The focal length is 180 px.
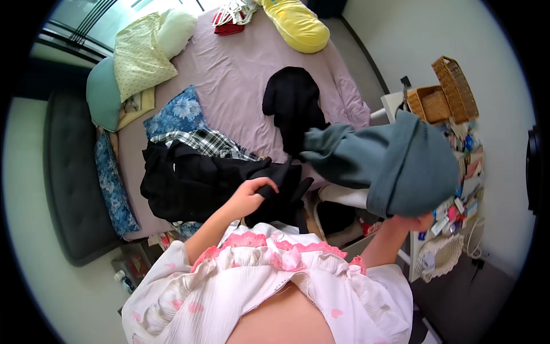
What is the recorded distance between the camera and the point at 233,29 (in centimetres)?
79.5

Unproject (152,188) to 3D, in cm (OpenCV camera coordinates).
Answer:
(-55.3, 8.2, 67.5)

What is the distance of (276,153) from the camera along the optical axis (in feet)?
2.93

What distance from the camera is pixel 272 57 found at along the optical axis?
84.9 cm

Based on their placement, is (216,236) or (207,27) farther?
(207,27)

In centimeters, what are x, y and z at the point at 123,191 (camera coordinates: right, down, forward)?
(-104.6, 14.8, 90.9)

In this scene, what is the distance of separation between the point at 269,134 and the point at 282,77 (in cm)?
30.9

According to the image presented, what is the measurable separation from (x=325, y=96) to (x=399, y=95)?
41.5 cm

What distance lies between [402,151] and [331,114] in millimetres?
730

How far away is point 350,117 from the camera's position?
2.777 ft

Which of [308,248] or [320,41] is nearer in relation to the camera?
[308,248]

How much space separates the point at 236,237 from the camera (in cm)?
25.2

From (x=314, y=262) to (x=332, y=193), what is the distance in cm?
71.5

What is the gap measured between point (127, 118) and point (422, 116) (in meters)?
1.62

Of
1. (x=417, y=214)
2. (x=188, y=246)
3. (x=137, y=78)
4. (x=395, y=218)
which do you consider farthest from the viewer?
(x=137, y=78)

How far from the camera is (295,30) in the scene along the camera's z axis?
0.70 m

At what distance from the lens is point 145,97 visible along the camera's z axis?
0.83 meters

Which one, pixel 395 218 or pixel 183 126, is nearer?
pixel 395 218

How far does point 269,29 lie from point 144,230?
1552 millimetres

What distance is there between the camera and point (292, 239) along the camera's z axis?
31.8cm

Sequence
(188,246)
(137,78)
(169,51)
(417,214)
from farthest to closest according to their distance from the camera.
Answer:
1. (169,51)
2. (137,78)
3. (188,246)
4. (417,214)

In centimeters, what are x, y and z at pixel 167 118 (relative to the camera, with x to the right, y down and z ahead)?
(-55.9, -27.8, 79.9)

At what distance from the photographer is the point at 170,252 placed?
26.3cm
